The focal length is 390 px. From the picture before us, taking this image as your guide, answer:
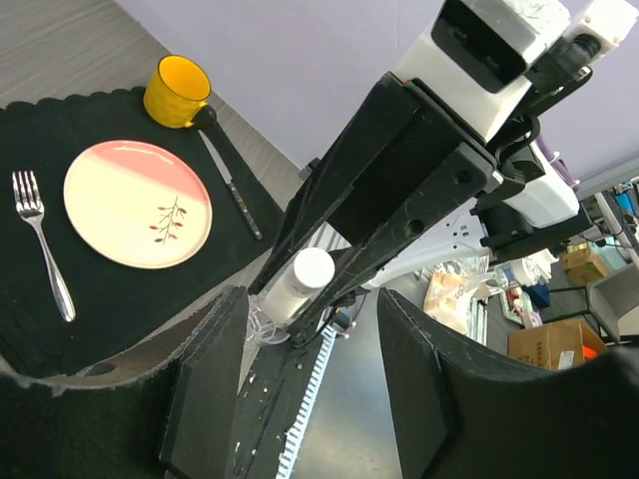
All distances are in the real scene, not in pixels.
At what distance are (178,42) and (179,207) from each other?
0.386 m

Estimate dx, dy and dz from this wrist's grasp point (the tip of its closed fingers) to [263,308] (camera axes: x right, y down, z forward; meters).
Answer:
(-0.024, 0.014, 0.041)

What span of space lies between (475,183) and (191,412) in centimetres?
15.7

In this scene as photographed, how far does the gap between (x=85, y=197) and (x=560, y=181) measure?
0.590 metres

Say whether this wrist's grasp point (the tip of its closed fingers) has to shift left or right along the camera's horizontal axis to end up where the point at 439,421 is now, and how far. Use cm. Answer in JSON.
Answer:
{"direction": "right", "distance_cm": 2.3}

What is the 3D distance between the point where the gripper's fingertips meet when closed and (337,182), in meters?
0.068

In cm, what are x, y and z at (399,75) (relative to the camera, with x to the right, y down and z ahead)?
(4.0, -8.4, 19.8)

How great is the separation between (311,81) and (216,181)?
0.890 feet

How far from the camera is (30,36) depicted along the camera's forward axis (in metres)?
0.584

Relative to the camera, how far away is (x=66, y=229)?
50.6 centimetres

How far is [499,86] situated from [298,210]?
126 mm

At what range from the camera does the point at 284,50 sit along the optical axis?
2.395ft

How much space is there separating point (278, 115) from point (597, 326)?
10.908ft

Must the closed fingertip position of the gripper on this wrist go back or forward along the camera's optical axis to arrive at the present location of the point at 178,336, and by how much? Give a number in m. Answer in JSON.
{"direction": "back", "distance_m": 0.060}

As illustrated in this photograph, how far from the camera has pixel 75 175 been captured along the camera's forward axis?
0.531m

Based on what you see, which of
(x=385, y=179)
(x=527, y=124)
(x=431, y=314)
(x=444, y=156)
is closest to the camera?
(x=444, y=156)

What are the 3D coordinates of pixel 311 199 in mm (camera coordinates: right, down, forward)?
(-5, -21, 197)

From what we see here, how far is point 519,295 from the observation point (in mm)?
2988

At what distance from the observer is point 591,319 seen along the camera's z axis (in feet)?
10.005

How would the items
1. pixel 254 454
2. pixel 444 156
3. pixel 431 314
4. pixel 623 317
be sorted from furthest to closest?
pixel 623 317
pixel 431 314
pixel 254 454
pixel 444 156

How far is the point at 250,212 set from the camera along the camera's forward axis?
705mm

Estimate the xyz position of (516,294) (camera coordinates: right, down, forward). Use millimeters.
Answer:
(1492, 406, 2961)

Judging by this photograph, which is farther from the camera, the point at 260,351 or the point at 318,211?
the point at 260,351

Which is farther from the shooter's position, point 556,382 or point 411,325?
point 411,325

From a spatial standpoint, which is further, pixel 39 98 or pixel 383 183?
pixel 39 98

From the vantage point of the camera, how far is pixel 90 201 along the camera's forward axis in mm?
533

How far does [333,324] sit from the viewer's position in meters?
0.744
